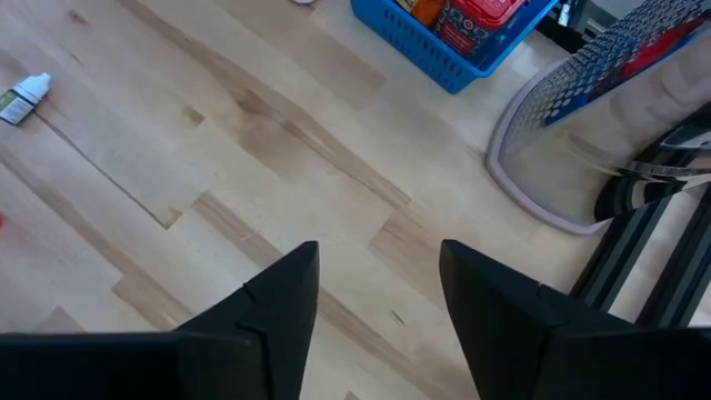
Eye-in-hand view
[request] Would the hand remain short of the small bottle at x=20, y=99 following a 300mm forward move along its axis?
1. Yes
2. No
[reply] 2. No
[request] Need to align with the small bottle at x=20, y=99: what's my horizontal and vertical correction?
1. left 272mm and up 29mm
2. right 272mm and up 29mm
3. right 272mm and down 29mm
4. left 272mm and down 29mm
[reply] 1. left 272mm and up 29mm
